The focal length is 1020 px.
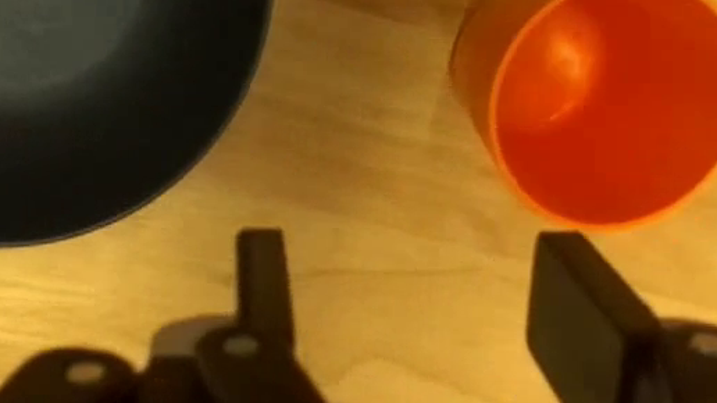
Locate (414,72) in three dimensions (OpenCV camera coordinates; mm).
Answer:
(20, -48, 387)

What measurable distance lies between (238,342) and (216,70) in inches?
8.33

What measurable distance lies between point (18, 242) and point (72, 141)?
5.6 cm

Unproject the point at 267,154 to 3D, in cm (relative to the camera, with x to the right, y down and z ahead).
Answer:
(-3.5, -1.8, 38.6)

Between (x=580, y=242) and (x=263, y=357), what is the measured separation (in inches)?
2.57

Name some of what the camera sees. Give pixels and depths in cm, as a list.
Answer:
- black bowl [4, 141]: 35.5 cm
- orange cup [616, 100]: 37.5 cm

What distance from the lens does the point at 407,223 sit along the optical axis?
15.93 inches

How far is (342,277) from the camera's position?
0.407 metres

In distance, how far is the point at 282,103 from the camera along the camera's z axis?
0.382 m

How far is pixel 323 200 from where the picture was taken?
15.59 inches

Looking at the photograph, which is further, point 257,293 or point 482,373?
point 482,373

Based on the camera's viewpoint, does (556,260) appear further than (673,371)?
Yes

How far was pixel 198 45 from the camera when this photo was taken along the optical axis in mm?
341

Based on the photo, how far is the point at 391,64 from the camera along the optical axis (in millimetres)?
384

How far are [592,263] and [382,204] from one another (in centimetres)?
24.1

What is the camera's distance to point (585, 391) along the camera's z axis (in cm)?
15.9

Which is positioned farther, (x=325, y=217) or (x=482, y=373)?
(x=482, y=373)

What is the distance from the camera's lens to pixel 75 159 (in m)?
0.349
